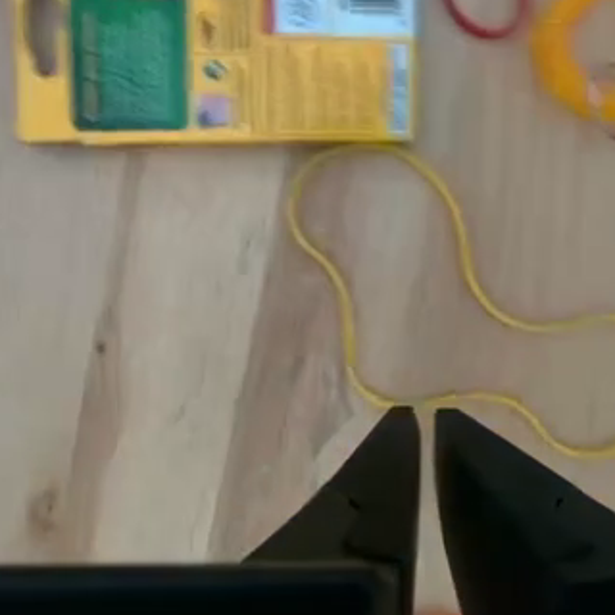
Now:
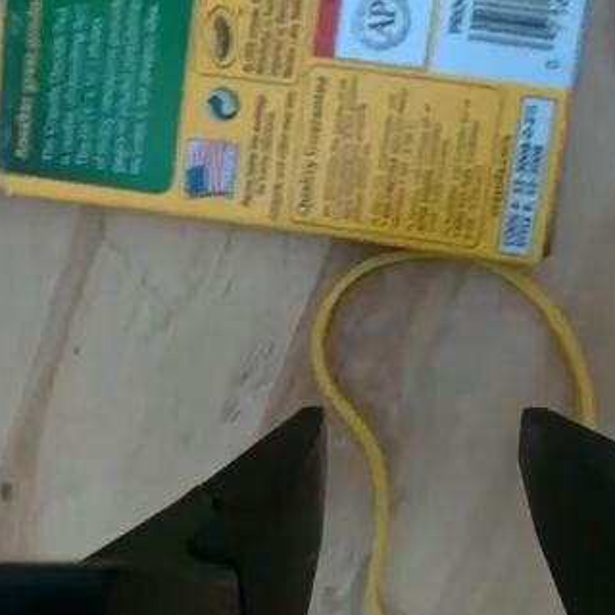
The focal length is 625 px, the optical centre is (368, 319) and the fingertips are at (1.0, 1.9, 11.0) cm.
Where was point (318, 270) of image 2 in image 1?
[282, 168]
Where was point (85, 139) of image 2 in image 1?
[131, 103]
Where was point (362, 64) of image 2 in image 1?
[291, 35]
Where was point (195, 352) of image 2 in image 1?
[214, 233]
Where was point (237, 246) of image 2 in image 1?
[229, 161]
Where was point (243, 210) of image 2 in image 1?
[235, 133]
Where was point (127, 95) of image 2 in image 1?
[153, 72]
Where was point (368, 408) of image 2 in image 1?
[328, 251]
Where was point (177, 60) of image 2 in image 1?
[181, 47]
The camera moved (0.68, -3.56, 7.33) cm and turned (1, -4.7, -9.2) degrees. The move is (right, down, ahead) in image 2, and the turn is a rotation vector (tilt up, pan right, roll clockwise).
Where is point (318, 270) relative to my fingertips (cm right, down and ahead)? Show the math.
Match in image 1: (282, 168)
Lens distortion: small
With the camera's turn undone = (282, 168) rotated by (-1, 4.7, 9.2) degrees = (358, 173)
Disparity in y = 173 - 270 = -97 px
Pixels from centre = 173 - 319 = -146 px
Depth = (focal length * move down - pixels from centre * move ahead) / disparity = (625 * (-3.56) - (-146) * 7.33) / (-97) = (-2225 - (-1070.18)) / (-97) = -1154.82 / (-97) = 11.9 cm
Right of the camera = (x - centre x) * depth / focal length = (318 - 368) * 11.9 / 625 = -1.0 cm
Down from the camera = (y - centre y) * depth / focal length = (270 - 319) * 11.9 / 625 = -0.9 cm
From the fingertips = (right, down, depth) - fingertips = (-1.0, -0.9, 11.9) - (1.0, 1.9, 11.0) = (-2.0, -2.8, 0.9) cm
Between the fingers? no
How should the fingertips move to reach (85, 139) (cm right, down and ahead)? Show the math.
Match in image 1: (131, 103)
Lens distortion: small
With the camera's turn undone = (131, 103) rotated by (-1, 4.7, 9.2) degrees = (224, 90)
Disparity in x = 224 - 85 = 139 px
Pixels from centre = 224 - 368 = -144 px
Depth = (focal length * move right - pixels from centre * move ahead) / disparity = (625 * 0.68 - (-144) * 7.33) / 139 = (425 - (-1055.52)) / 139 = 1480.52 / 139 = 10.7 cm
Right of the camera = (x - centre x) * depth / focal length = (85 - 368) * 10.7 / 625 = -4.8 cm
Down from the camera = (y - centre y) * depth / focal length = (139 - 319) * 10.7 / 625 = -3.1 cm
From the fingertips = (right, down, depth) - fingertips = (-4.8, -3.1, 10.7) - (1.0, 1.9, 11.0) = (-5.8, -5.0, -0.3) cm
Between the fingers? no
